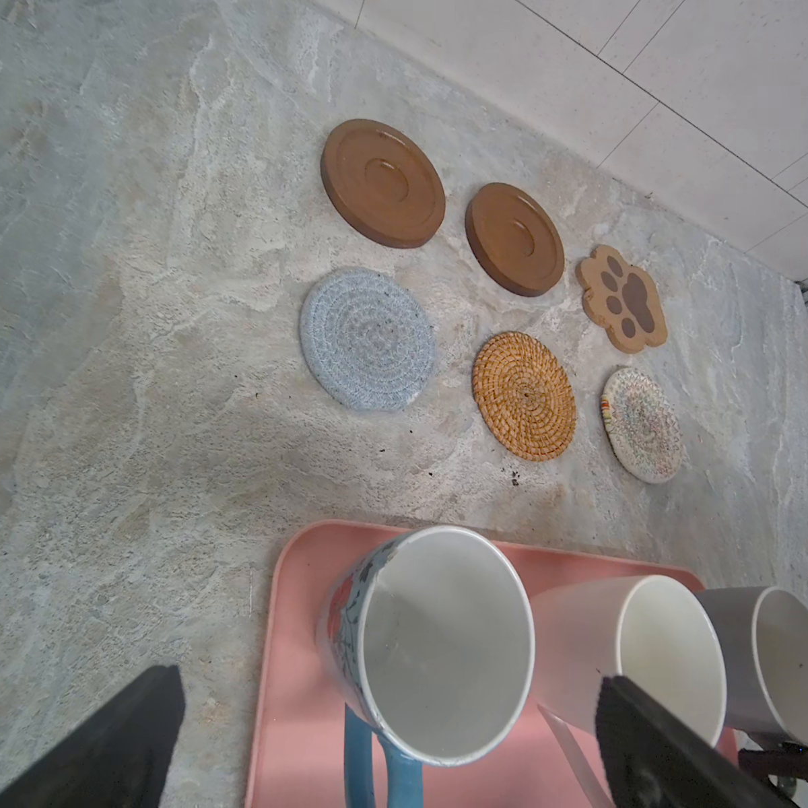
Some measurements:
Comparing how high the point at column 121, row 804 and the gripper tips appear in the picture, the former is lower.
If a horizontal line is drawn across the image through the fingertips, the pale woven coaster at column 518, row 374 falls above it.
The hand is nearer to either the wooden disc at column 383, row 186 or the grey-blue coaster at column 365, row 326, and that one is the grey-blue coaster.
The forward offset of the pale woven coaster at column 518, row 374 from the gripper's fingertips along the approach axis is 12 inches.
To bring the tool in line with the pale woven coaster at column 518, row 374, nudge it right.
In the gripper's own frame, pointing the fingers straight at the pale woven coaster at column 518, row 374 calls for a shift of 4 inches to the right and 2 inches down.
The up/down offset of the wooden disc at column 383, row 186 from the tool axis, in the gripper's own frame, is 3 inches up.
